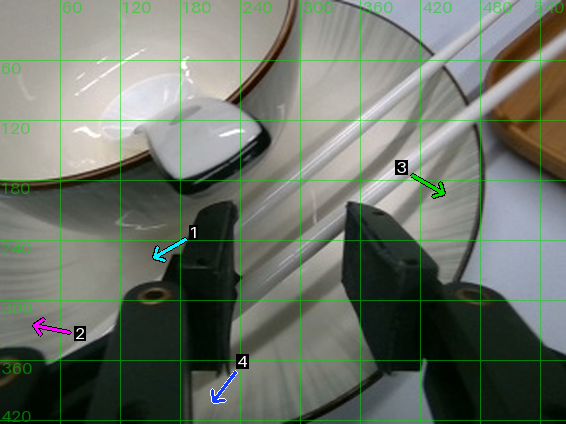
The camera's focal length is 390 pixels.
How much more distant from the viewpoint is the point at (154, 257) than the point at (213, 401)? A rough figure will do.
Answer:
4 cm more distance.
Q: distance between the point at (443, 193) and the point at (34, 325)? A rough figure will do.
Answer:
Straight line: 14 cm.
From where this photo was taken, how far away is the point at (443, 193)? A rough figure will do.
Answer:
The camera is 13 cm from the point at (443, 193).
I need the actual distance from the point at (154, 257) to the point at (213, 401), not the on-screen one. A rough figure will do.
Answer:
Around 6 cm, point to point.
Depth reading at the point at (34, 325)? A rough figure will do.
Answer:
Approximately 12 cm.
